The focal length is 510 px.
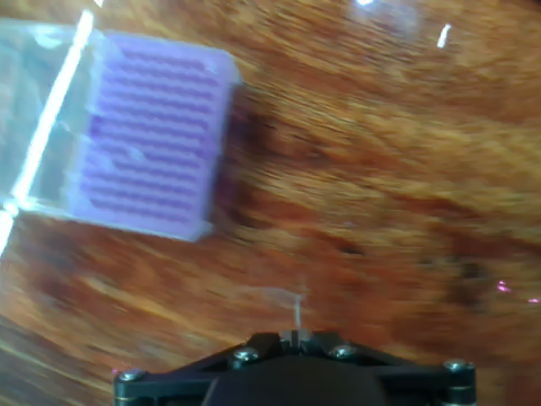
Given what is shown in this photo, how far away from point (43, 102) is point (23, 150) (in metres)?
0.038

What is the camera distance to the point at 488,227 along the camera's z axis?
1.141 feet

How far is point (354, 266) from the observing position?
359mm

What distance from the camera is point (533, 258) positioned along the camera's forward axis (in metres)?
0.344

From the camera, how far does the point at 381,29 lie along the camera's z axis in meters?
0.356

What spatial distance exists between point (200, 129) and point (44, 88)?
0.448 ft

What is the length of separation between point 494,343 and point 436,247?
0.253 ft

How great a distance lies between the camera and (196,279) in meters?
0.371

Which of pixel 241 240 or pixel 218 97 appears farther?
pixel 241 240

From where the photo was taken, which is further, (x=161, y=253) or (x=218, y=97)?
(x=161, y=253)

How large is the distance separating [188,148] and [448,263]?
19.4 cm

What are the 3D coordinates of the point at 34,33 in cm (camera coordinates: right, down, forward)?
(-17.1, -12.3, 38.2)

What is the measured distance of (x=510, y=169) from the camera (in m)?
0.346

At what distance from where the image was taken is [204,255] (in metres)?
0.371

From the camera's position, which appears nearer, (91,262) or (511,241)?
(511,241)

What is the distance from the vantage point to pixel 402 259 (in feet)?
1.164

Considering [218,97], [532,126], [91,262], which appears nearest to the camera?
[218,97]

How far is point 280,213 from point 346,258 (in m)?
0.057

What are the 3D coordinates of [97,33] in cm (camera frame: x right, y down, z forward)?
(-12.5, -12.3, 37.9)

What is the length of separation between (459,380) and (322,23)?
0.298 metres

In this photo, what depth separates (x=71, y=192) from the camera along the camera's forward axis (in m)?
0.334

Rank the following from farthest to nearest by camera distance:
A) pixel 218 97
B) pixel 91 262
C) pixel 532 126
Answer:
pixel 91 262, pixel 532 126, pixel 218 97

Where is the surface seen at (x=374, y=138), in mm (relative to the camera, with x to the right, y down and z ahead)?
(74, -46, 357)
